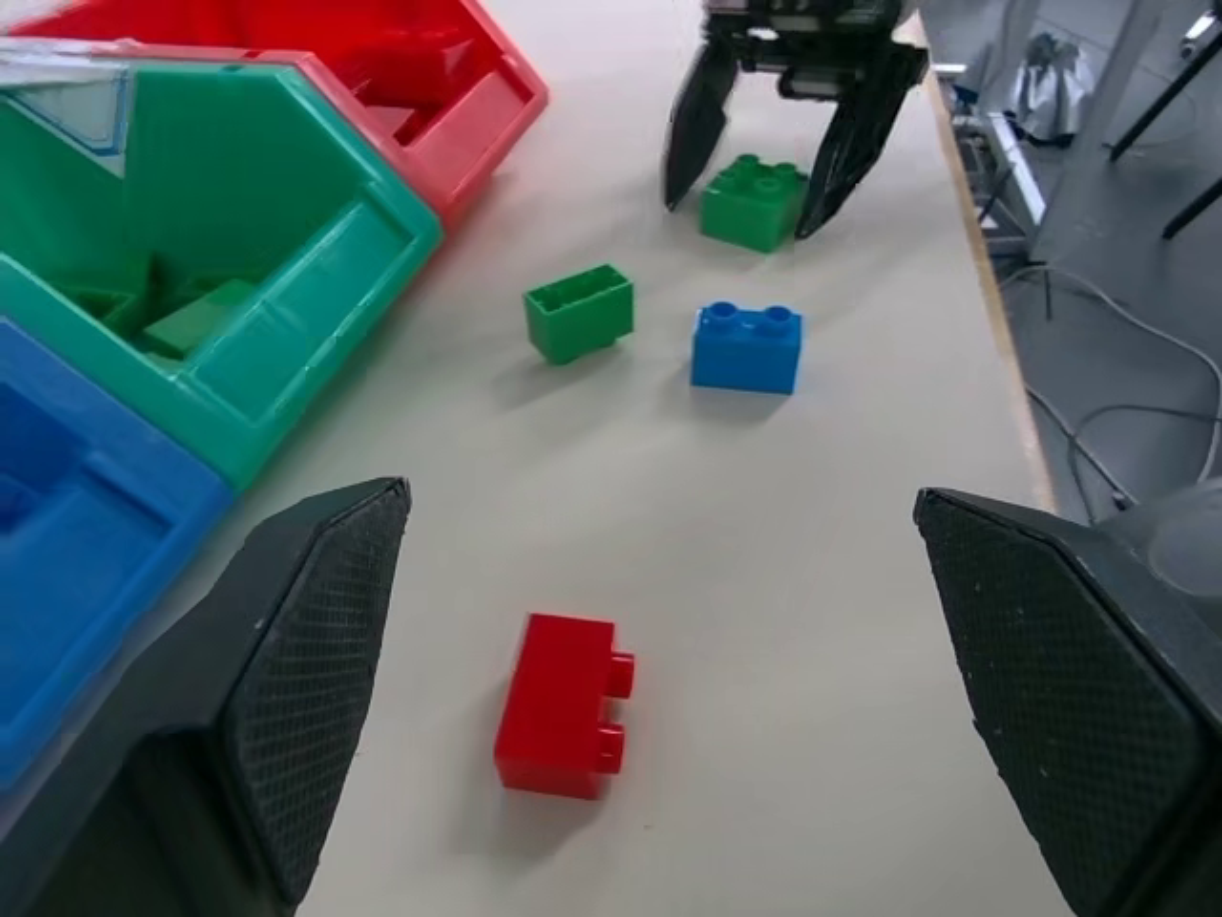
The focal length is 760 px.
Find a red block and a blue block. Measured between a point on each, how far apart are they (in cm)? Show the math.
Red block: pixel (558, 744), depth ≈ 14.8 cm
Blue block: pixel (749, 352), depth ≈ 23.2 cm
Gap in the image plane ≈ 10.4 cm
Depth gap = 23.2 - 14.8 = 8.4 cm
Distance = √(gap in the image plane² + depth gap²) = √(10.4² + 8.4²) = 13.4 cm
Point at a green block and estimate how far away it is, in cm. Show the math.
Position in the image: (579, 314)
Opposite edges: (530, 333), (632, 296)
Size in the image = √((632 - 530)² + (333 - 296)²) = 109 px
True size ≈ 3.6 cm
Depth = focal length × true size / size in the image = 760 × 3.6 / 109 = 25.1 cm
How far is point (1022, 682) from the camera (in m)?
0.078
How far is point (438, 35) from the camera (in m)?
0.327
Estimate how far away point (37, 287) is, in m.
0.162
